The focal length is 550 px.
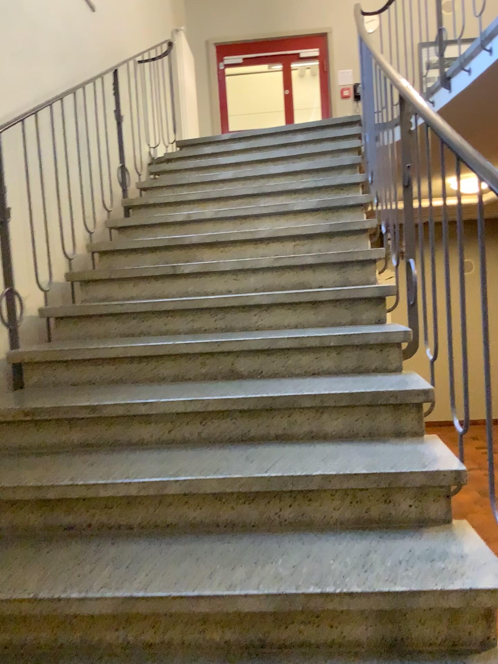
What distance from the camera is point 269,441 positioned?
1.87 metres

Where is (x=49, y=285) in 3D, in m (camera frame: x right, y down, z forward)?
(-1.02, -0.20, 2.85)

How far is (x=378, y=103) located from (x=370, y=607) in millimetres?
2167

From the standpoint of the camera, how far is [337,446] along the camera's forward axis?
1756 millimetres

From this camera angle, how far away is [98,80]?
3496mm

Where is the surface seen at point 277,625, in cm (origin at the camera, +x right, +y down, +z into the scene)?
(7, 71, 130)

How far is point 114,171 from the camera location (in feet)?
11.8

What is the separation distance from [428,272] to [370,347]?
18.9 inches

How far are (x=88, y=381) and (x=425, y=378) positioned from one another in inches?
51.2

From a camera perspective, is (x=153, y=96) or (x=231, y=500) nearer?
(x=231, y=500)

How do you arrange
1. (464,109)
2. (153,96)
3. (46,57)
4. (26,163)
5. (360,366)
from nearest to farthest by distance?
(360,366) → (26,163) → (46,57) → (464,109) → (153,96)

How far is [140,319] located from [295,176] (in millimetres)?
1672

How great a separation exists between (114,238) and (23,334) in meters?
1.06

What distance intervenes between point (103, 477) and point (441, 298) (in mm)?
1132

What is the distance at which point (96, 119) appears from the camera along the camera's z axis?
3.40 meters

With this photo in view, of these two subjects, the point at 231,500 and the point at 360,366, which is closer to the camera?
the point at 231,500

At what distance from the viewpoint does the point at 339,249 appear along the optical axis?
9.04 ft

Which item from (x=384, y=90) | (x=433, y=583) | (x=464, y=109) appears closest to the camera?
(x=433, y=583)

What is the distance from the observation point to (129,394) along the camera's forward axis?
208cm

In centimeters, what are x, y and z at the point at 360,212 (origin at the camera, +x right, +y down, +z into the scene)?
(63, -63, 308)

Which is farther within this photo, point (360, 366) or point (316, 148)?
point (316, 148)

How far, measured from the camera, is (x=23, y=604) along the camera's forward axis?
4.32ft

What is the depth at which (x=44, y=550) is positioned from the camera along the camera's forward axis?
1.54 meters
